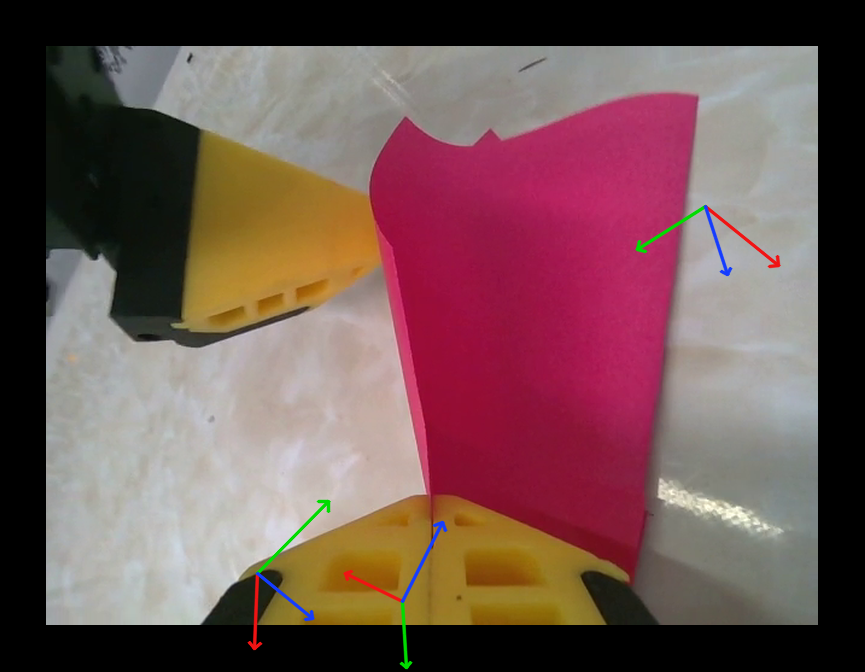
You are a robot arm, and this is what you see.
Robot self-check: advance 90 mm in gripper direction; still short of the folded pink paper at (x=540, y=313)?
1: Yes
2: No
2: No

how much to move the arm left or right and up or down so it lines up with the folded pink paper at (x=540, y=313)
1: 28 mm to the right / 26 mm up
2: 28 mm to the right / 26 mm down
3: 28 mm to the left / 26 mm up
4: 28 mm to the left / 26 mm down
1: 28 mm to the right / 26 mm up

